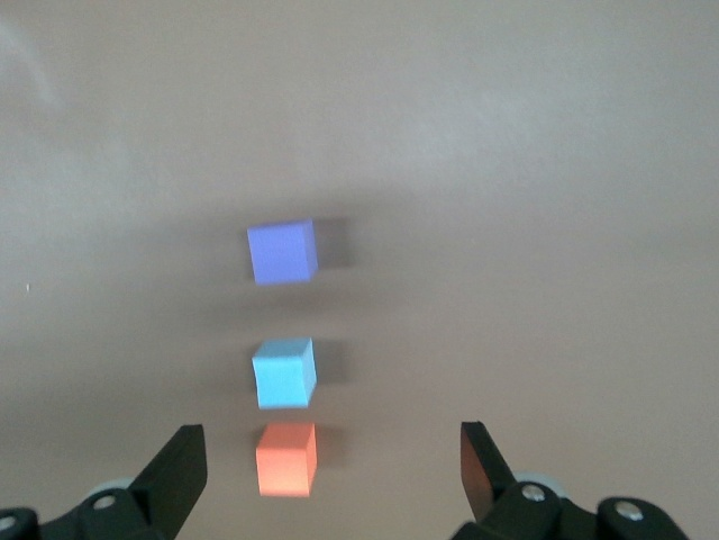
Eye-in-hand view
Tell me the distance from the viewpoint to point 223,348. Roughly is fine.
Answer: 56 cm.
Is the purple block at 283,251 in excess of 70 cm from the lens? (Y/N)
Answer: N.
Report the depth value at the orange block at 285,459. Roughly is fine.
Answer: 52 cm.
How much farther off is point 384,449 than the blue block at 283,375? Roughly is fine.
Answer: 8 cm.
